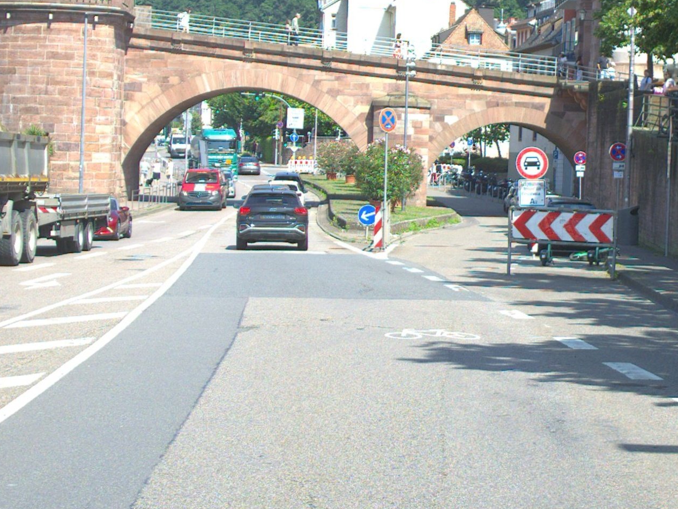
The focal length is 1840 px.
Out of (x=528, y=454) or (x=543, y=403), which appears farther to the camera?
(x=543, y=403)

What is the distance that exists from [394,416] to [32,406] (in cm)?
242

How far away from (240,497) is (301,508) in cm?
51

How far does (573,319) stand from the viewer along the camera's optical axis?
20.7 metres

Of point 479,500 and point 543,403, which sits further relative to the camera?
point 543,403

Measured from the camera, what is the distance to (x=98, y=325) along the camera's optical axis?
18.9 metres

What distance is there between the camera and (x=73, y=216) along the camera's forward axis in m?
40.1

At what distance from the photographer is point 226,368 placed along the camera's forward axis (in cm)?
1497

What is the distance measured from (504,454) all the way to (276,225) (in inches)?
1354

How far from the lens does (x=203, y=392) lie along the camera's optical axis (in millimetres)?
13319

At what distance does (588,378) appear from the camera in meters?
14.4

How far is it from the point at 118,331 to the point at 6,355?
251cm

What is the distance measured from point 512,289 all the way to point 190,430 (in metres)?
15.7

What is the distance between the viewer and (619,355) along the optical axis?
1630 cm

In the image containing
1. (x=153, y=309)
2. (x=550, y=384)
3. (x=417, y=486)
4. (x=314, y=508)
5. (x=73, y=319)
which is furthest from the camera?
(x=153, y=309)

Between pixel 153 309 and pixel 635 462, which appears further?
pixel 153 309

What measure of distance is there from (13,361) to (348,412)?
421cm

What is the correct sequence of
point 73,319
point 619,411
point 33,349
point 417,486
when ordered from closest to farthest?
point 417,486, point 619,411, point 33,349, point 73,319

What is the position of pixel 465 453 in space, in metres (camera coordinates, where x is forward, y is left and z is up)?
(10.30, -0.71, -1.11)

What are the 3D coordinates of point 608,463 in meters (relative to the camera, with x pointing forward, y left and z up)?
(9.91, -1.46, -1.12)

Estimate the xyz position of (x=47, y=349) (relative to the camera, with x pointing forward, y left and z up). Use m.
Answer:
(16.14, 2.55, -0.83)

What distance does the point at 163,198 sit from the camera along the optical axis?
261ft

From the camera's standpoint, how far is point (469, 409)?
12.3m
